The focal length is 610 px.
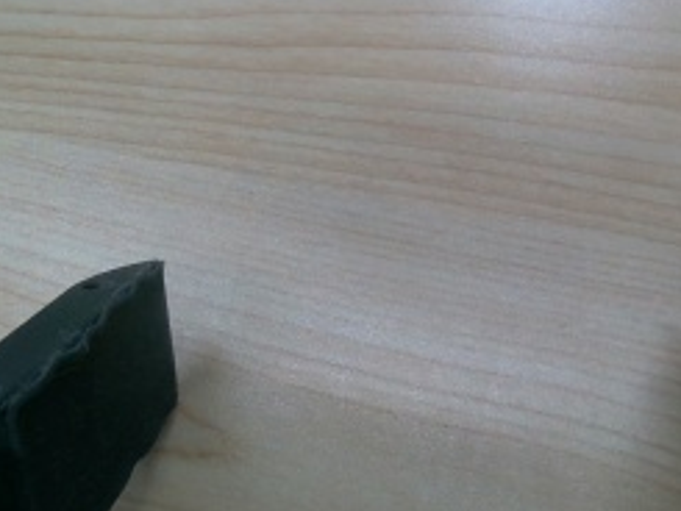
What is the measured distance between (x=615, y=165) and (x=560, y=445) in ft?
0.185

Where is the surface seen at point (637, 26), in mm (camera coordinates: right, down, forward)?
(68, -52, 131)

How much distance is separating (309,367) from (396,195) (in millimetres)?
37

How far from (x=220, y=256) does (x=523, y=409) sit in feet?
0.195

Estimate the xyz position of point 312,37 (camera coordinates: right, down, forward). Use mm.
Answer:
(-6, -49, 137)

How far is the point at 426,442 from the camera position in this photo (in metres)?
0.095

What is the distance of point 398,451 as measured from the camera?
9.4 cm

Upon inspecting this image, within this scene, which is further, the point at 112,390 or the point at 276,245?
the point at 276,245

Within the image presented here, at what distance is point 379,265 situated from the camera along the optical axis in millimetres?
109

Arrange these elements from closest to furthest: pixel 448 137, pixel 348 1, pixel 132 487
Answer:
pixel 132 487 → pixel 448 137 → pixel 348 1

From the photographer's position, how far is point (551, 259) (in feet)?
0.350

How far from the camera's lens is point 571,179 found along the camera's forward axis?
114 mm

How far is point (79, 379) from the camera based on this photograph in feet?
0.224

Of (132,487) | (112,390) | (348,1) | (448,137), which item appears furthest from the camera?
(348,1)

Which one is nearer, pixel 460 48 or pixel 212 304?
pixel 212 304

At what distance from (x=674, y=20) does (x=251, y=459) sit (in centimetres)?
12.9

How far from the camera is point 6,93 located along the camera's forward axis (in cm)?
13.6

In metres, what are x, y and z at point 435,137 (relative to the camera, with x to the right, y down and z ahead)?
(0.019, -0.024, 0.121)

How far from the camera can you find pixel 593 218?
0.110 metres

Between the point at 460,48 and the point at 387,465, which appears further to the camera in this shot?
the point at 460,48

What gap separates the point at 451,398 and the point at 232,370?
1.44 inches

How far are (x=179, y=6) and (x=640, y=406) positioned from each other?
130 mm

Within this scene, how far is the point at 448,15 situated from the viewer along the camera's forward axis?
0.137 meters
